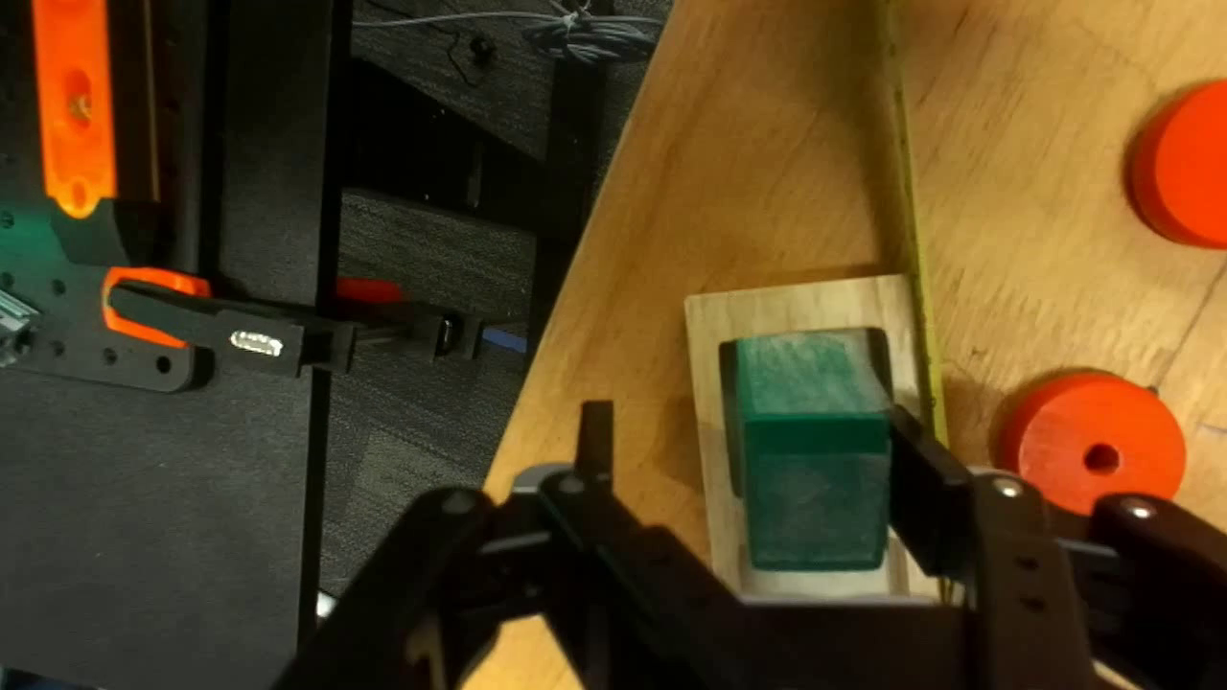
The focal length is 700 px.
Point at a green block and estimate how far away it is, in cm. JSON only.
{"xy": [807, 401], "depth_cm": 14.4}
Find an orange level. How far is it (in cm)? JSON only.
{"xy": [79, 130], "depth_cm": 25.8}
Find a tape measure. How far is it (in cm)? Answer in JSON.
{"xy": [931, 356], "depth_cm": 17.3}
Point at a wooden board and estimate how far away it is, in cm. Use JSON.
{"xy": [863, 303], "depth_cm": 17.4}
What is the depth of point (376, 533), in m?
1.206
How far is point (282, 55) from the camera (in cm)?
27.8
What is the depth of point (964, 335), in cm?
17.5
